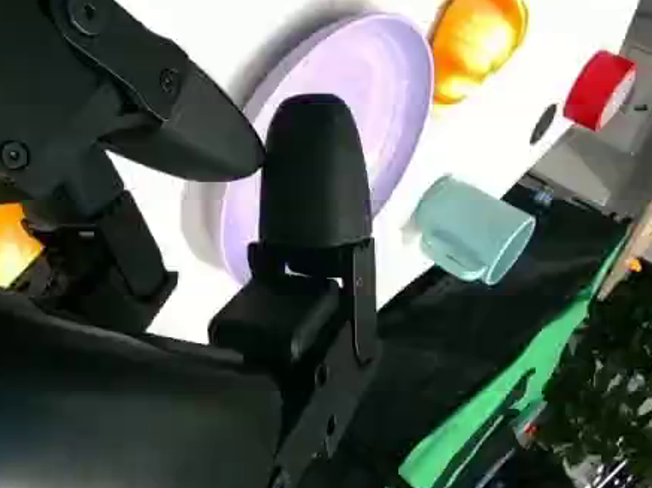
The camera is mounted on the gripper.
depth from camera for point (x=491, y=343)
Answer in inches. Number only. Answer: 40.4
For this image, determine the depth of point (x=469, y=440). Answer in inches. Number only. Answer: 43.0
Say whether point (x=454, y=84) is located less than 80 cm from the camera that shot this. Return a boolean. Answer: True
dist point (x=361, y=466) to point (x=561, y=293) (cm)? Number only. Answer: 49.3
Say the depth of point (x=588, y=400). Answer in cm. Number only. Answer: 382.0
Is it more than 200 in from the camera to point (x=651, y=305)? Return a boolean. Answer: False
